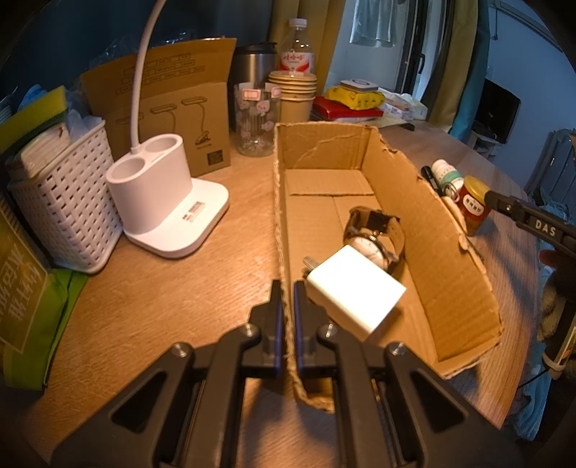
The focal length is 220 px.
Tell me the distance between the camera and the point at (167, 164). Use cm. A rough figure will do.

18 centimetres

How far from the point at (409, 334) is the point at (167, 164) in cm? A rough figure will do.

25 centimetres

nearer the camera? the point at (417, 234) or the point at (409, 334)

The point at (409, 334)

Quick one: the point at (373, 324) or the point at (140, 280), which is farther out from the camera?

The point at (140, 280)

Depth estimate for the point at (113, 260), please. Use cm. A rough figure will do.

17 centimetres

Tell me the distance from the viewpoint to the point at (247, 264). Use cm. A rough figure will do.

18 centimetres

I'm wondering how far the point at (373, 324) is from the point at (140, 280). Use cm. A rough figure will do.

18 centimetres

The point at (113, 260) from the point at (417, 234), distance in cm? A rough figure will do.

28 centimetres

